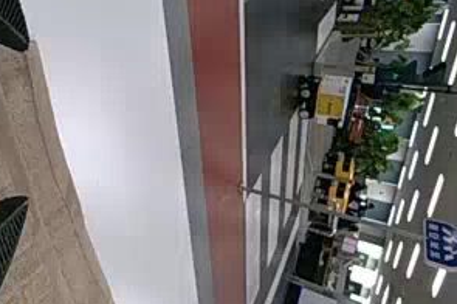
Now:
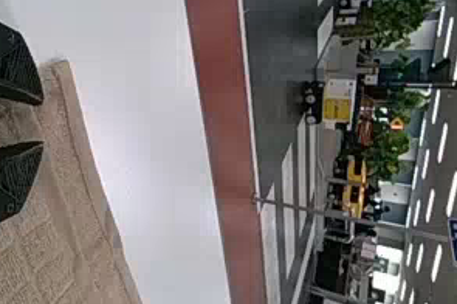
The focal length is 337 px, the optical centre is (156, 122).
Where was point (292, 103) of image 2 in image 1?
[286, 96]
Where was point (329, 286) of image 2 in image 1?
[308, 276]
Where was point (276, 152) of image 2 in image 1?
[266, 144]
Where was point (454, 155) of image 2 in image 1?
[441, 159]
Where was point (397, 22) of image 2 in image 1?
[398, 22]
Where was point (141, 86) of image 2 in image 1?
[111, 68]
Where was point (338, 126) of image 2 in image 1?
[330, 122]
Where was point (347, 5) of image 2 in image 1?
[351, 1]
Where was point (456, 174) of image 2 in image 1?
[440, 177]
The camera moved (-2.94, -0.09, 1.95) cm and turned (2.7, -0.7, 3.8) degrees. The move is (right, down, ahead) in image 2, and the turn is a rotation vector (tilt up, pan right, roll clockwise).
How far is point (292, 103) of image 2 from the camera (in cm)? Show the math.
In image 1: (286, 96)
Lens distortion: small
Without the rotation = (286, 96) rotated by (-2.7, 0.7, -3.8) degrees = (289, 103)
Disparity in x = 289 − 292 = -3 px, too small to triangulate
Estimated depth ≈ 461.5 cm
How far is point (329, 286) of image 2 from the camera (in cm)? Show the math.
In image 1: (308, 276)
Lens distortion: small
Without the rotation = (308, 276) rotated by (-2.7, 0.7, -3.8) degrees = (327, 286)
Disparity in x = 327 − 329 = -2 px, too small to triangulate
Estimated depth ≈ 816.6 cm
